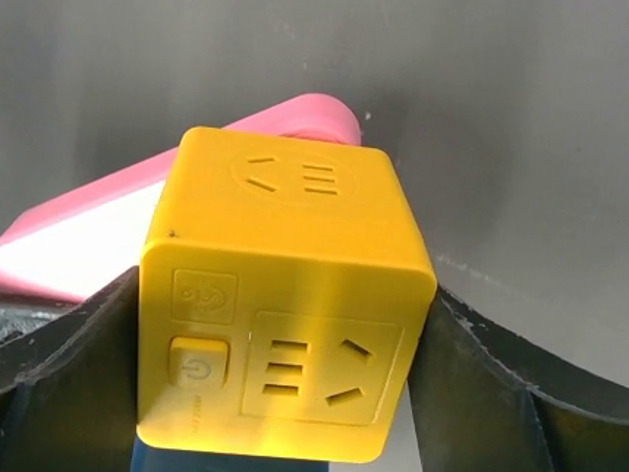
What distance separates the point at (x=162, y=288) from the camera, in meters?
around 0.113 m
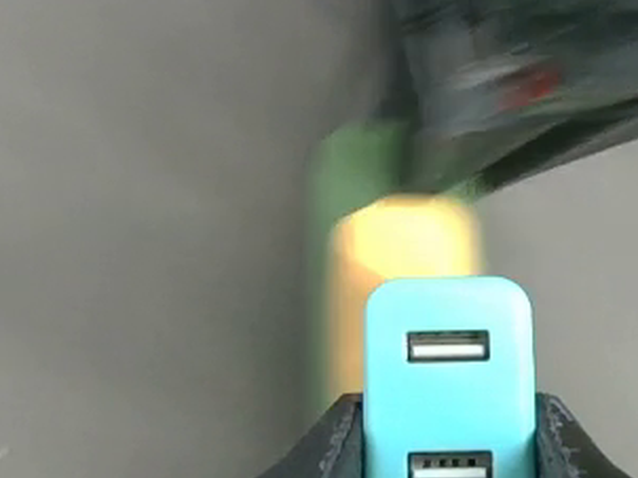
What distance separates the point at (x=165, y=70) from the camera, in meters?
around 0.283 m
